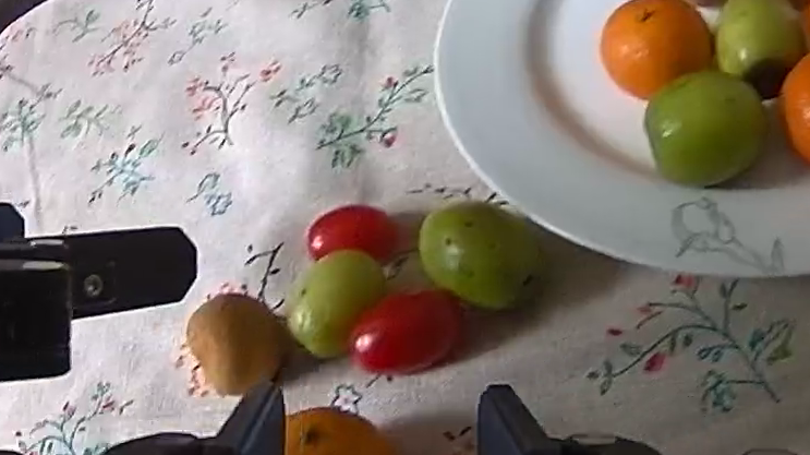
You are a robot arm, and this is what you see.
[request] Is the small brown fruit near (238, 343) to the right of the green fruit near (481, 253) or to the left of it, in the image? Answer in JSON.
[reply] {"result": "left"}
[request] Toward the white plate near (535, 116), does the small brown fruit near (238, 343) need to move up or down in the image? Answer in JSON.
[reply] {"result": "up"}
[request] For the white plate near (535, 116) to end up at the small brown fruit near (238, 343), does it shift right or left? Answer in JSON.
[reply] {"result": "left"}
[request] For the green fruit near (481, 253) to reach the white plate near (535, 116), which vertical direction in the image does it need to move? Answer in JSON.
[reply] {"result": "up"}
